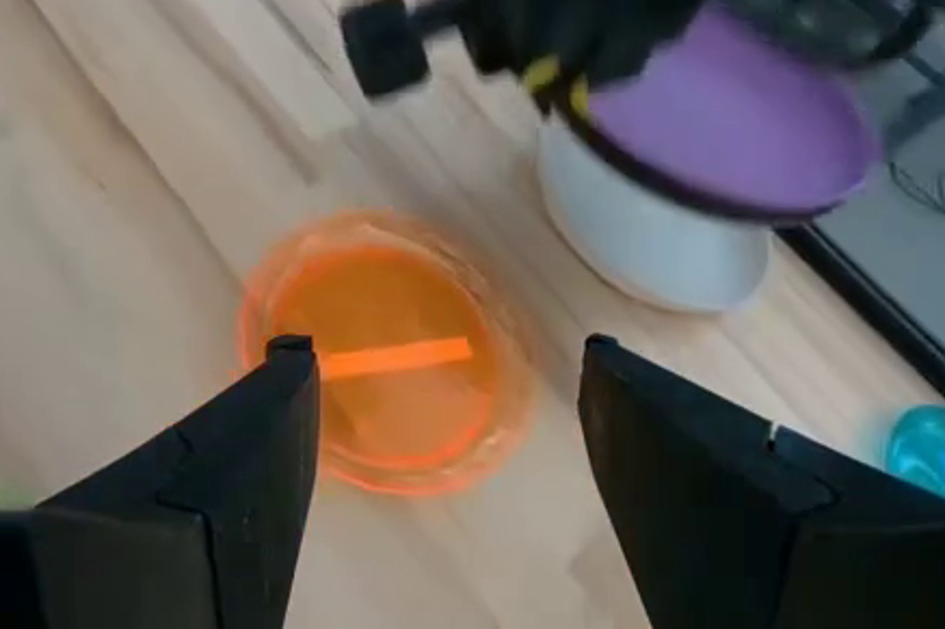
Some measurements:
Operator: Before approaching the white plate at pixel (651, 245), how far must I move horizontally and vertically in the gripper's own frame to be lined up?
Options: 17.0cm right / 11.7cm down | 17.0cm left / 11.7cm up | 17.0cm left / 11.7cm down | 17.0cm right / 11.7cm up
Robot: 17.0cm right / 11.7cm down
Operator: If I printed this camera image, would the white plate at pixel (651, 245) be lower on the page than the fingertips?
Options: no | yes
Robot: no
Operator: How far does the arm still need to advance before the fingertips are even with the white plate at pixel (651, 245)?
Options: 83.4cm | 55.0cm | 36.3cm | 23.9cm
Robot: 36.3cm
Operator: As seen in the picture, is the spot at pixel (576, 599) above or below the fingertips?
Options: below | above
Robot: below
